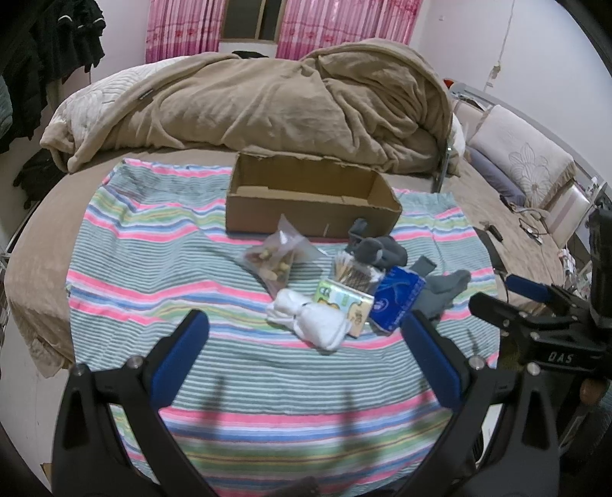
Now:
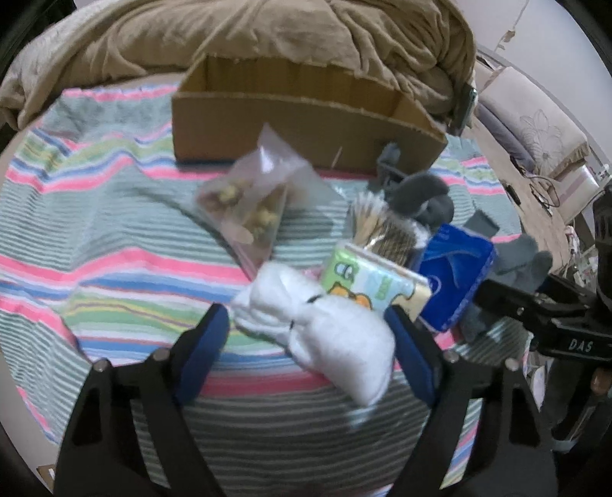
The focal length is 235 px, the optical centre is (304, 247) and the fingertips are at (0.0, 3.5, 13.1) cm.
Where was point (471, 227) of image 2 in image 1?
[415, 267]
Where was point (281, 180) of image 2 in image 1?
[291, 247]
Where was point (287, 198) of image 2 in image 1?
[294, 257]
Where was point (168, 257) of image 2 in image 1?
[229, 287]
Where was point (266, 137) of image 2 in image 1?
[282, 223]
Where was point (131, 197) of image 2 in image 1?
[201, 251]
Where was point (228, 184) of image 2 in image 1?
[264, 249]
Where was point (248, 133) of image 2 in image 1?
[272, 218]
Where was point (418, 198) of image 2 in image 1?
[371, 253]
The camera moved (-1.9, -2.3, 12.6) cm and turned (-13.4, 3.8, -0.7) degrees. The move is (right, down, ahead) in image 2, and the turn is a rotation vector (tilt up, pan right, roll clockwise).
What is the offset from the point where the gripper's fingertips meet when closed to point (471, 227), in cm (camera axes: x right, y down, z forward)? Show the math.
Match in image 1: (415, 267)
Lens distortion: too large to triangulate
Depth ≈ 16.7 cm
Right of the camera ≈ 14.7 cm
Down from the camera ≈ -1.7 cm
Offset = (right, down, depth) − fingertips = (14.7, -1.7, 16.7) − (0.0, 3.5, 13.1) = (14.7, -5.2, 3.6) cm
Between the fingers? no
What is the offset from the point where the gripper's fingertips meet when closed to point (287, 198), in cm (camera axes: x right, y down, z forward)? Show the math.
Match in image 1: (294, 257)
Lens distortion: small
With the camera's turn undone = (294, 257) rotated by (13.4, -3.8, 0.7) degrees = (278, 201)
Shift in x = 278 − 287 = -9 px, too small to triangulate
Depth ≈ 13.4 cm
Right of the camera = (x − centre x) × depth ÷ focal length = (287 − 304) × 13.4 ÷ 235 = -1.0 cm
Down from the camera = (y − centre y) × depth ÷ focal length = (198 − 247) × 13.4 ÷ 235 = -2.8 cm
Offset = (right, down, depth) − fingertips = (-1.0, -2.8, 13.4) − (0.0, 3.5, 13.1) = (-1.0, -6.3, 0.3) cm
Between the fingers? no
